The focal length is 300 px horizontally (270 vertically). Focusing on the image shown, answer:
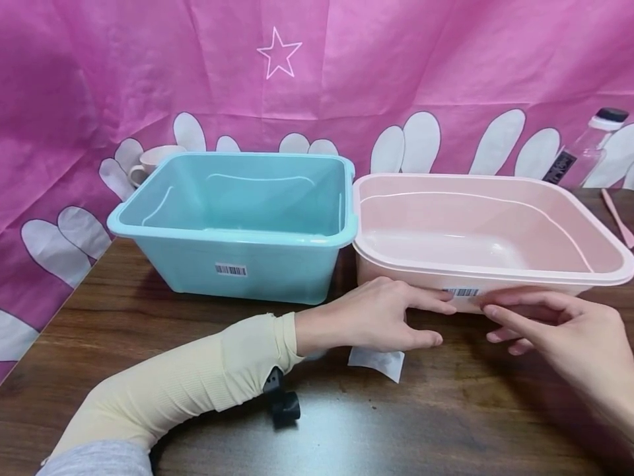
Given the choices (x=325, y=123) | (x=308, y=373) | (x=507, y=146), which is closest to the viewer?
(x=308, y=373)

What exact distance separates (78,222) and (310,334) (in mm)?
416

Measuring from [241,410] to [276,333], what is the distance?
4.22 inches

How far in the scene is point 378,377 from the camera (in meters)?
0.360

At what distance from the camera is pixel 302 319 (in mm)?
291

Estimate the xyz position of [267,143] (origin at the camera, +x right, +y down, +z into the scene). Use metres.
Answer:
(-0.096, -0.203, 0.586)

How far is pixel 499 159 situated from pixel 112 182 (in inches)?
29.16

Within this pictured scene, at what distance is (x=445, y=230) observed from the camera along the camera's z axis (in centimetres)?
50.5

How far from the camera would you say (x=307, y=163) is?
1.493 feet

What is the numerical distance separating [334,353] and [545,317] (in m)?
0.228

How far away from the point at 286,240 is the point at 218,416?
0.717ft

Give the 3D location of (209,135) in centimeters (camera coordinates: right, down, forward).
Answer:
(-21.9, -23.3, 60.2)

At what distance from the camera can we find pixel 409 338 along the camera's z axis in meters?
0.287

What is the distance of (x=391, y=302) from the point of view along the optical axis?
294mm

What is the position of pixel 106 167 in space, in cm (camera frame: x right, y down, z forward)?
(-37.2, -13.8, 49.6)

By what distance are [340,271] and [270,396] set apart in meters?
0.260

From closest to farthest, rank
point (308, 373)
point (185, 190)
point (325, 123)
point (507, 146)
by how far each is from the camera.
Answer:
1. point (308, 373)
2. point (185, 190)
3. point (325, 123)
4. point (507, 146)

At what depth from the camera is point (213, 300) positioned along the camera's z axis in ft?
1.420

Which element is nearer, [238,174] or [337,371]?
[337,371]

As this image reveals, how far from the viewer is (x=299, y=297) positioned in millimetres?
419

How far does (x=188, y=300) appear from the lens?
42.8cm

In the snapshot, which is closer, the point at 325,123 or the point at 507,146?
the point at 325,123

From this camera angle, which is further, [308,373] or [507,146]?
[507,146]
